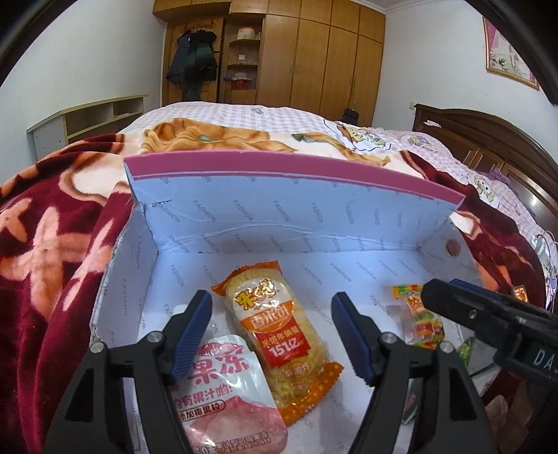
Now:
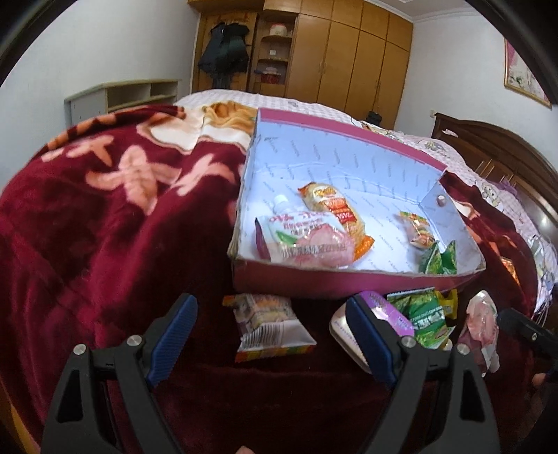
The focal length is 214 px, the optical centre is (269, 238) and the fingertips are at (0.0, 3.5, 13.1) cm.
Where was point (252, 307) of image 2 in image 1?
out of view
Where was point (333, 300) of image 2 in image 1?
out of view
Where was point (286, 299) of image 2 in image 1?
out of view
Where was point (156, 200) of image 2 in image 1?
[59, 298]
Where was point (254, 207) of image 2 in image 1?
[150, 323]
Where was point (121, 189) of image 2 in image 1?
[28, 281]
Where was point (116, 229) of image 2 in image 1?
[22, 348]
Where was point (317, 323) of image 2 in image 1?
out of view
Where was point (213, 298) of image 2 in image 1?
out of view
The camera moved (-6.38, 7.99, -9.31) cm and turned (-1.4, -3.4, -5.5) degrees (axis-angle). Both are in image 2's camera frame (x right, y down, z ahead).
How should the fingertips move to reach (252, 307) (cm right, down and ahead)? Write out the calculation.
Same point in image 1: out of view, so can't triangulate
Depth by eye ≈ 12.1 cm
Right of the camera ≈ -1.0 cm
Down from the camera ≈ 4.1 cm
From the fingertips = (right, down, depth) − fingertips = (-1.0, 4.1, 12.1) − (0.0, 3.5, 13.1) = (-1.0, 0.6, -1.0) cm
Would the fingertips close on that exact spot? yes
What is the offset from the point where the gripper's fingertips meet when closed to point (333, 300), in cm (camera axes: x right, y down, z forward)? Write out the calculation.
Same point in image 1: out of view, so can't triangulate
Depth by eye ≈ 16.2 cm
Right of the camera ≈ 5.1 cm
Down from the camera ≈ 5.0 cm
From the fingertips = (right, down, depth) − fingertips = (5.1, 5.0, 16.2) − (0.0, 3.5, 13.1) = (5.1, 1.5, 3.1) cm
Would the fingertips close on that exact spot? no
